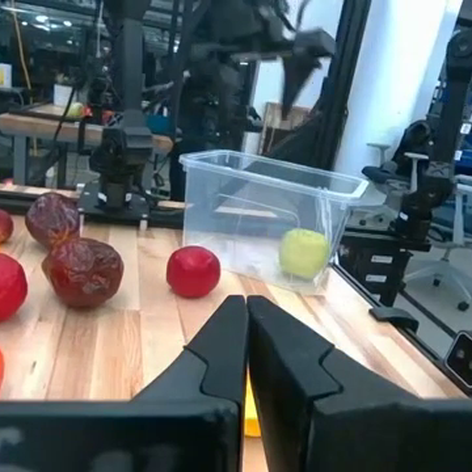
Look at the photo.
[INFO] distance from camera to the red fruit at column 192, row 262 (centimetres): 52
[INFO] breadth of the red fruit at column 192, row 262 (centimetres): 6
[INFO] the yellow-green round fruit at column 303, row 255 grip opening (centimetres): 6
